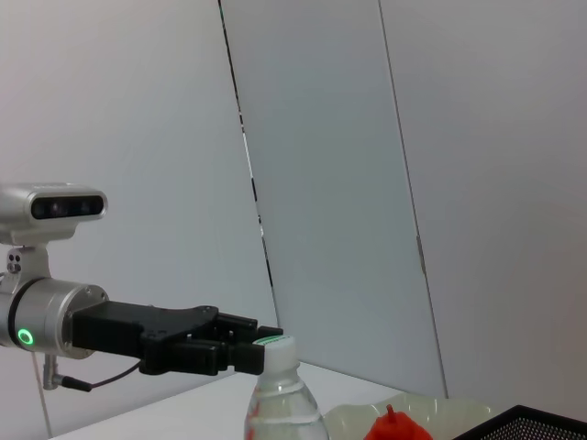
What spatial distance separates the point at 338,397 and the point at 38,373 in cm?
44.4

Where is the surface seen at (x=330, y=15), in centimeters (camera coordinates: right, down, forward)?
(4.1, -27.1, 73.4)

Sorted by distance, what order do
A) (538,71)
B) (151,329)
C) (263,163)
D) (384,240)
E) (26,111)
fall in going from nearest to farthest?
(151,329), (538,71), (384,240), (26,111), (263,163)

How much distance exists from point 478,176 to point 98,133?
58.4 centimetres

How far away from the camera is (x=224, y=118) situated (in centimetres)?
97.6

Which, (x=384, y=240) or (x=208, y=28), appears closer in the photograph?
(x=384, y=240)

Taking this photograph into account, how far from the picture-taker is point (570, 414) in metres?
0.550

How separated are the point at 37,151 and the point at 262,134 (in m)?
0.346

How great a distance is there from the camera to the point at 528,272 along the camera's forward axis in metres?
0.557

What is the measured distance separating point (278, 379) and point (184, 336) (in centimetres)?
7.2

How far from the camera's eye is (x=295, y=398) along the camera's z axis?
383 millimetres

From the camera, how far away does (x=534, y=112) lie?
0.519 meters

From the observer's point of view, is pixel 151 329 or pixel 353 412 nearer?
pixel 151 329

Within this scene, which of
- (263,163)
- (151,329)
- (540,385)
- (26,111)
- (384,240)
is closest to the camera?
(151,329)

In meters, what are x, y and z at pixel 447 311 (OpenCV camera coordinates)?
(0.175, 0.106, 0.662)

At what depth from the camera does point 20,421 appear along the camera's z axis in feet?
2.665

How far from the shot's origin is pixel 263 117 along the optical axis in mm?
925

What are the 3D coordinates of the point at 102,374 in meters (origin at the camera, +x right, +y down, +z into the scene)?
(-0.308, 0.239, 0.874)

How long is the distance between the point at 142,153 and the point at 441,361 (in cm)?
55.9

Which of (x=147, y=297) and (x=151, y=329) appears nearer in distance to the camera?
(x=151, y=329)

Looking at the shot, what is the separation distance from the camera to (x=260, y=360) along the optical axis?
0.386 metres

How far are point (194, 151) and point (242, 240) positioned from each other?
0.577 feet

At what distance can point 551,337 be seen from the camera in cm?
55.1
